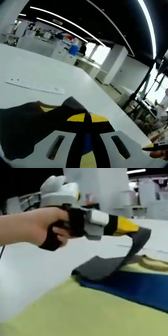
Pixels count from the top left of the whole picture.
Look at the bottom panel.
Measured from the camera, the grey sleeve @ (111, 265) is 17.7 inches away.
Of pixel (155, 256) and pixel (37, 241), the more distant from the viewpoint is pixel (155, 256).
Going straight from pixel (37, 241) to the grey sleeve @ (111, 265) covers 10.2 inches.
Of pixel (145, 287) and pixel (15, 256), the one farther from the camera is pixel (15, 256).
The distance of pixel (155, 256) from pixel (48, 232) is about 13.7 inches.
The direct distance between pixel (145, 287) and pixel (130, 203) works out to 106.5 inches.
